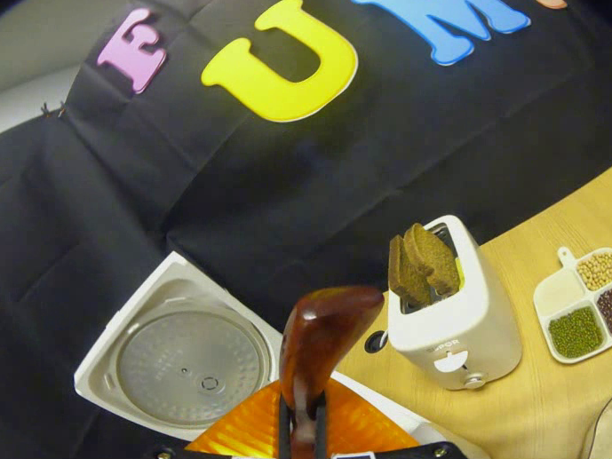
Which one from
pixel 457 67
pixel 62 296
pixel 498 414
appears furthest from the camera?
pixel 62 296

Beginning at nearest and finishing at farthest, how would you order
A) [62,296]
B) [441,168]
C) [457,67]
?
[457,67] → [441,168] → [62,296]

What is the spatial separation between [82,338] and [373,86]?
1.219m

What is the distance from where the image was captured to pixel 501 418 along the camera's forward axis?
0.210 meters

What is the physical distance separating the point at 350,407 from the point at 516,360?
1.037ft

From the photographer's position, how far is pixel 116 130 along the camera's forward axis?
2.323ft

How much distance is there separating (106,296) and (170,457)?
1023mm

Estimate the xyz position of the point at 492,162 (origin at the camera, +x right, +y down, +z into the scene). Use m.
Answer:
(0.410, -0.181, 0.519)

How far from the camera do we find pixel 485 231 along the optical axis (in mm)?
607

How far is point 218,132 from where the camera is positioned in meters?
0.657

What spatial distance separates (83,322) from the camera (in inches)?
28.72

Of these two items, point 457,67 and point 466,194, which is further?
point 466,194

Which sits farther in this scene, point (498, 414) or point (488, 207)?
point (488, 207)

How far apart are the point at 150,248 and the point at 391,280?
0.832 m

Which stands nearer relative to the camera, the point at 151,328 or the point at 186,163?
the point at 151,328

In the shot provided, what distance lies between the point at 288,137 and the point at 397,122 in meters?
0.249

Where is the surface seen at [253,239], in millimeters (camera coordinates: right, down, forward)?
(-144, 29, 781)

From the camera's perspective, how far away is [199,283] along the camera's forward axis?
0.291 meters

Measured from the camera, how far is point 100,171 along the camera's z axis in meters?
0.771

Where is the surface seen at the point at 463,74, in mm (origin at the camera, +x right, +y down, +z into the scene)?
(323, -376, 441)

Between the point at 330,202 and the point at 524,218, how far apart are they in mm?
494

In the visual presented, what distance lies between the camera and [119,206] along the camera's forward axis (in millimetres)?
812

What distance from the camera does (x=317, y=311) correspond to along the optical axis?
7.8 cm
